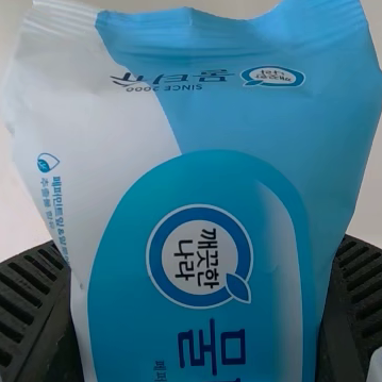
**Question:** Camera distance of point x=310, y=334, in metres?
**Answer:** 0.079 metres.

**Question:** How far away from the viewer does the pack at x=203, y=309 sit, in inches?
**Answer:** 3.1 inches.

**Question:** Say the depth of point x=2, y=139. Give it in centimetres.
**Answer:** 22.0 centimetres.

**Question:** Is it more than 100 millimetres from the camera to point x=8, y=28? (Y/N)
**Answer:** Y.

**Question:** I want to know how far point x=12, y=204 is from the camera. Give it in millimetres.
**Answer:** 227 millimetres.

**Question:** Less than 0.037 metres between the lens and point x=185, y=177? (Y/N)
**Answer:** N.

